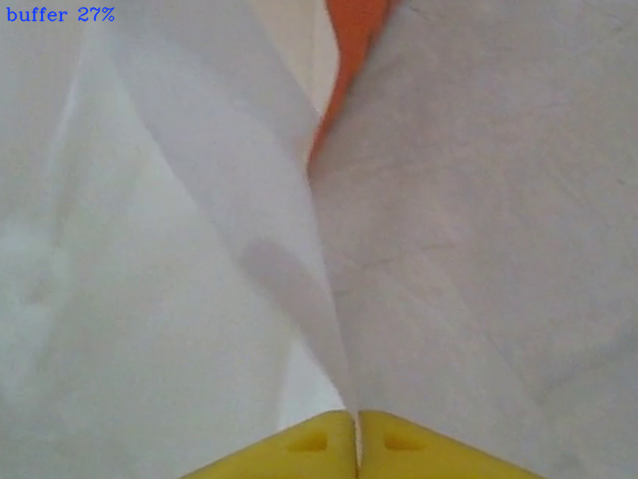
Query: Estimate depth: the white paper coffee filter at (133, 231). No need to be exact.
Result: 20 cm
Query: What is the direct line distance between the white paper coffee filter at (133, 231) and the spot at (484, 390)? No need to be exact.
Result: 13 cm
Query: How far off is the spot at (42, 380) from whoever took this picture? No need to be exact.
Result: 19 cm
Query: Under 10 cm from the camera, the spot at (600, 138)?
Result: no
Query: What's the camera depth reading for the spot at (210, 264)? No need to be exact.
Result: 19 cm
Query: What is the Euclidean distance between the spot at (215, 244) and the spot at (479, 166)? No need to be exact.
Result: 10 cm
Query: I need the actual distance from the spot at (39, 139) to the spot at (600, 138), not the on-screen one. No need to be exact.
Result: 20 cm
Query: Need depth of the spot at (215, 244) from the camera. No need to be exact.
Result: 19 cm
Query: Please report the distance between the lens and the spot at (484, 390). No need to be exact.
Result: 20 cm
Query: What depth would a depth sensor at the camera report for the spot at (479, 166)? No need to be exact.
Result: 21 cm
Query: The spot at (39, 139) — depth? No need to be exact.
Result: 21 cm
